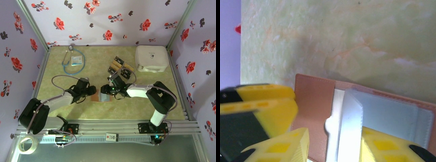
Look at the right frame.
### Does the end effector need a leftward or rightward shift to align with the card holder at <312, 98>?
left

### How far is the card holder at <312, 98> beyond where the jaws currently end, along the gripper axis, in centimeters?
7.1 centimeters

